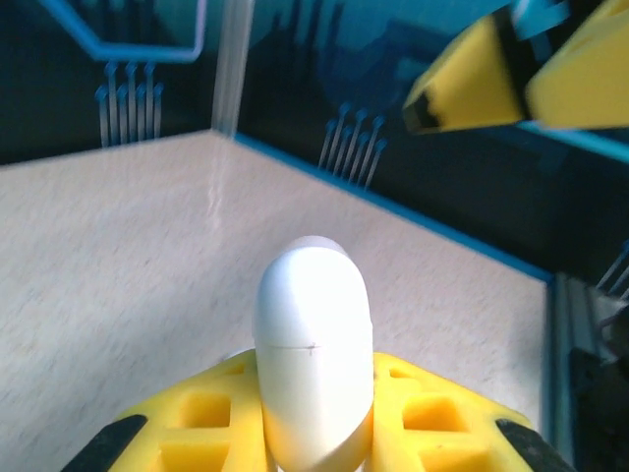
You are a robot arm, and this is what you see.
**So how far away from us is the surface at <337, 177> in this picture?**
78.7 cm

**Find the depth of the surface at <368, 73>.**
68.5 cm

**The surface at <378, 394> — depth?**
6.9 cm

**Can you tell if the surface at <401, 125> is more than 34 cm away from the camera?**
yep

